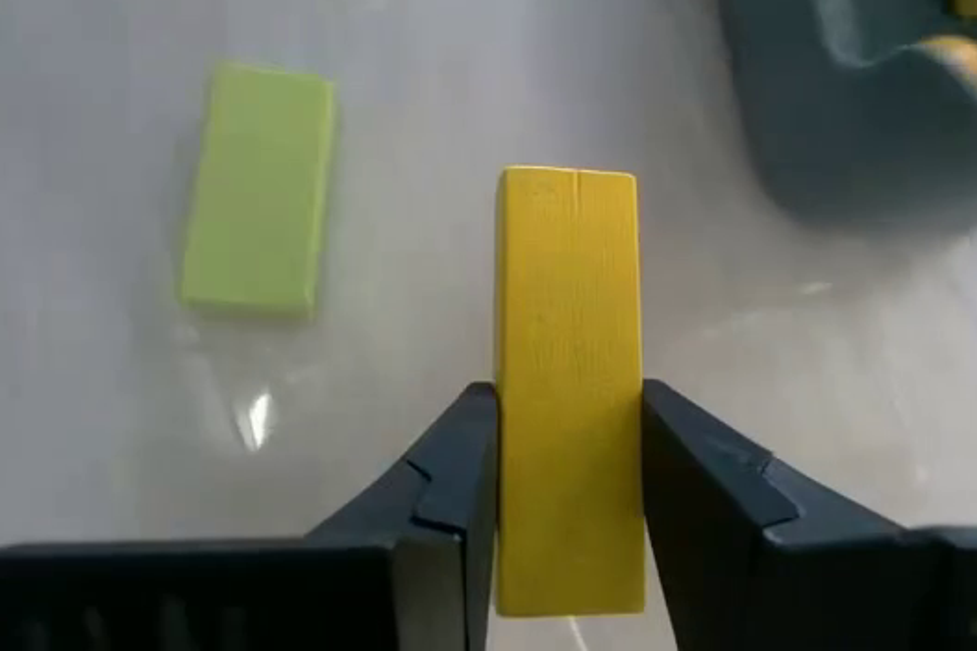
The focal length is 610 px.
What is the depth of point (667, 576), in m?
0.085
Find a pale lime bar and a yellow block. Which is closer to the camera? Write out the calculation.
Pale lime bar: at (256, 222), depth ≈ 14.7 cm
Yellow block: at (568, 270), depth ≈ 10.4 cm
Compare the depths: 10.4 < 14.7
Closer to the camera: yellow block
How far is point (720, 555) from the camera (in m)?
0.068
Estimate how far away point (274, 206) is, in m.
0.148
